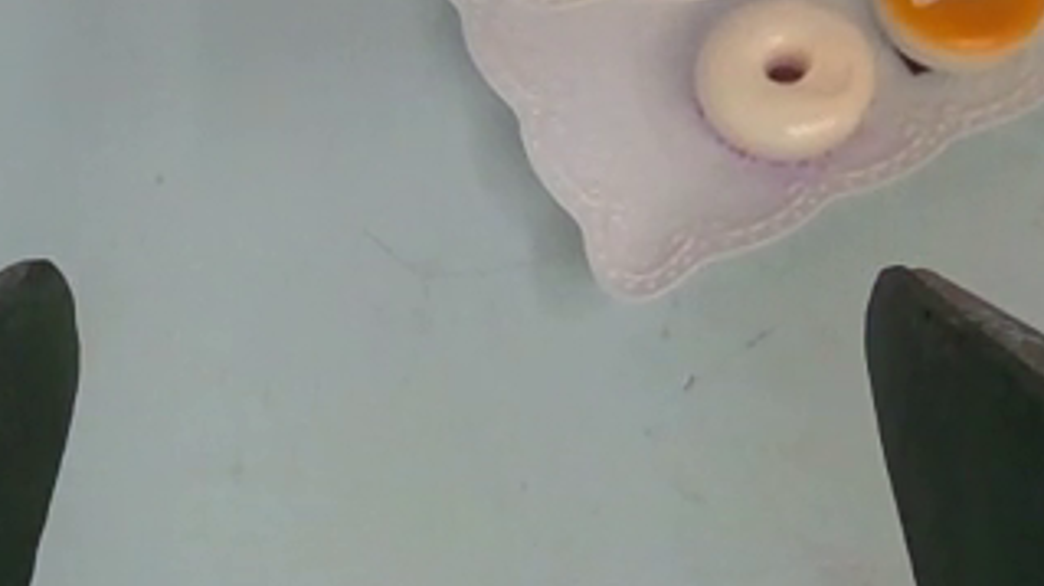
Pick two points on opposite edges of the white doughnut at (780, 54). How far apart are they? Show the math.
Actual span ~ 6.7 cm
Edges: (698, 80), (875, 80)
Span in the image = 875 - 698 = 177 px
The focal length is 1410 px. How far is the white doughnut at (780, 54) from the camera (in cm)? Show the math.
Depth = focal length * actual span / span in the image = 1410 * 6.7 / 177 = 53.4 cm
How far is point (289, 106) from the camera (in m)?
0.60
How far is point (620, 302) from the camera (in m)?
0.55
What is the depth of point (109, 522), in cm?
53.7
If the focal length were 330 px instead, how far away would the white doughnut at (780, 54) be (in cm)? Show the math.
Depth = focal length * actual span / span in the image = 330 * 6.7 / 177 = 12.5 cm
